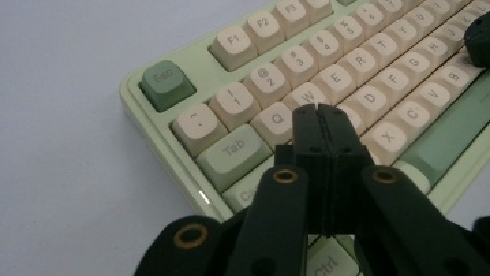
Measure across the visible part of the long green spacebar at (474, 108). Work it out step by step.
Actual size ≈ 1.7 cm
Edges: (462, 96), (487, 121)
Size in pixels = √((487 − 462)² + (121 − 96)²) = 35 px
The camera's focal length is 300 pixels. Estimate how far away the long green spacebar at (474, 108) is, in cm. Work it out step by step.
Distance = focal length × actual size ÷ size in pixels = 300 × 1.7 ÷ 35 = 14.6 cm
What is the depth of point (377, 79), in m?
0.151
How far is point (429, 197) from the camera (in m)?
0.124
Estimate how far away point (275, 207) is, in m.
0.061
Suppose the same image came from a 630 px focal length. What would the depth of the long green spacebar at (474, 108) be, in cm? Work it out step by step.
Distance = focal length × actual size ÷ size in pixels = 630 × 1.7 ÷ 35 = 30.6 cm
